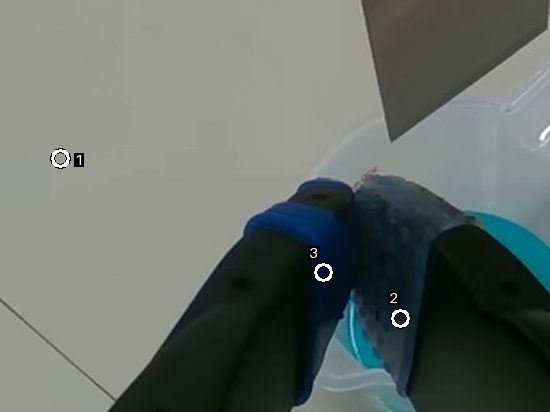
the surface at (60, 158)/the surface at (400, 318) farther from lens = The surface at (60, 158).
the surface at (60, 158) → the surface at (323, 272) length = 28.2 cm.
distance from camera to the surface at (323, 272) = 10.8 cm.
